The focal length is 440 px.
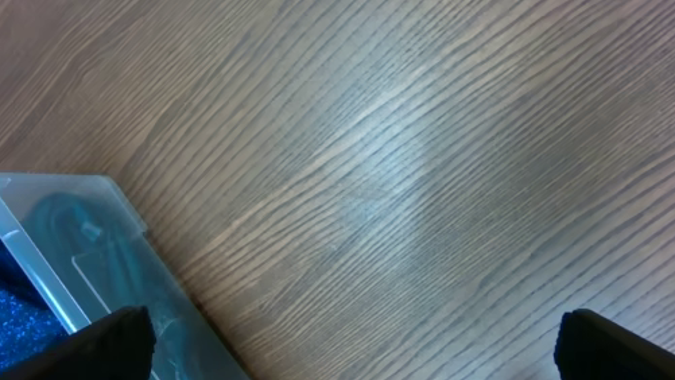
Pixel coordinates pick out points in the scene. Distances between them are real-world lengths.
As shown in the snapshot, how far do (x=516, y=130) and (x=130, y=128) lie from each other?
0.345 m

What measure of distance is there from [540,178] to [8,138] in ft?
1.661

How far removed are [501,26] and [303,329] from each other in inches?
11.92

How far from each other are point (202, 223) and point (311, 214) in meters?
0.105

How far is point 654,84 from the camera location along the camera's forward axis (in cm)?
30.5

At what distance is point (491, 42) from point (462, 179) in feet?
0.359

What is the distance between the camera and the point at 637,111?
1.017ft

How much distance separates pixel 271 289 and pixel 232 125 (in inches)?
5.89

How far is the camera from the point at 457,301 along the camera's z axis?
0.359m

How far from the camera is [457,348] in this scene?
36.4cm

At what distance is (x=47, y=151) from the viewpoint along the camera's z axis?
44.0 centimetres

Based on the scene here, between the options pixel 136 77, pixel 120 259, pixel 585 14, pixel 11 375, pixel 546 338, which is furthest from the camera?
pixel 136 77

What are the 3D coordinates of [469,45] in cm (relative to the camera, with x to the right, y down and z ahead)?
(10.4, -11.4, 33.4)

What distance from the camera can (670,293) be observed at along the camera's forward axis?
319mm

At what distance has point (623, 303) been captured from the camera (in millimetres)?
328

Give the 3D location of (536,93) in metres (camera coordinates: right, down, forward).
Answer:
(0.153, -0.074, 0.326)

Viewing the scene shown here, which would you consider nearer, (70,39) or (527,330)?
(527,330)

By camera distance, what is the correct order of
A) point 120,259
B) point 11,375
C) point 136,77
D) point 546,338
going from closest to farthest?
point 11,375 < point 546,338 < point 120,259 < point 136,77

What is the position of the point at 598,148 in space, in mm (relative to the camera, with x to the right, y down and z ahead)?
(198, -31, 320)

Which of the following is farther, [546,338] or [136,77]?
[136,77]

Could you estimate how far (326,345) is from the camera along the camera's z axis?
15.41 inches

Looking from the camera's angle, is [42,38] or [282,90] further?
[42,38]

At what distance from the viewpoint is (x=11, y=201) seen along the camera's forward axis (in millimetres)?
300
